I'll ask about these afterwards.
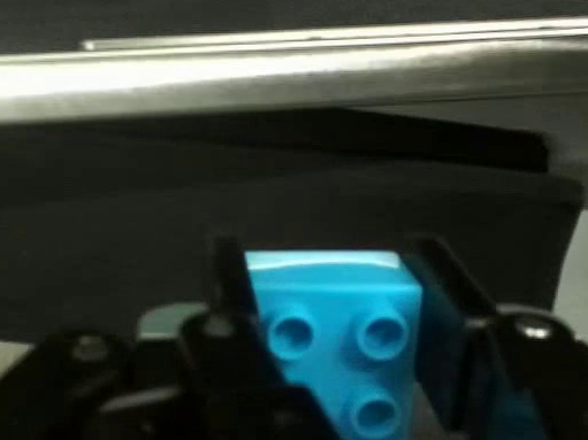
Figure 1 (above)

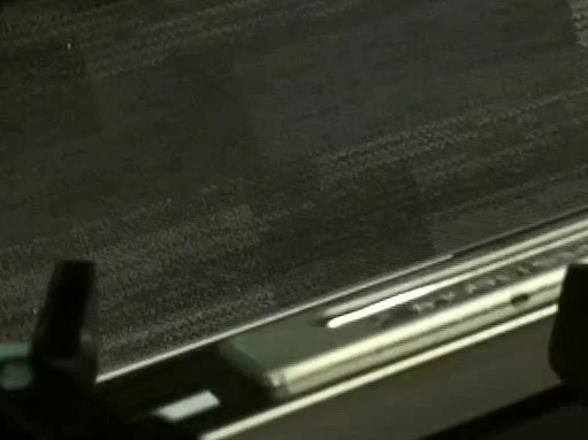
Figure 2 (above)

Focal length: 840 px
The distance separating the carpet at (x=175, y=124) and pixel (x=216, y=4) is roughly 0.178 m.
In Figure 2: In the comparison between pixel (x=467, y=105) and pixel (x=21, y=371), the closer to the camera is pixel (x=21, y=371).
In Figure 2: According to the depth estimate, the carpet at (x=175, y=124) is 1.166 m from the camera.
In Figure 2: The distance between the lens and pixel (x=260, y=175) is 1.200 m.
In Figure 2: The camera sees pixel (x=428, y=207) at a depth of 1.269 m.
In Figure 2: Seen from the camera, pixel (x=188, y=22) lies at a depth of 1.172 m.
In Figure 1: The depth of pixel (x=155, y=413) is 0.116 m.
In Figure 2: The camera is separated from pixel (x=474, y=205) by 1.289 m.
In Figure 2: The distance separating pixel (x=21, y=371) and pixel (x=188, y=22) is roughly 1.107 m.
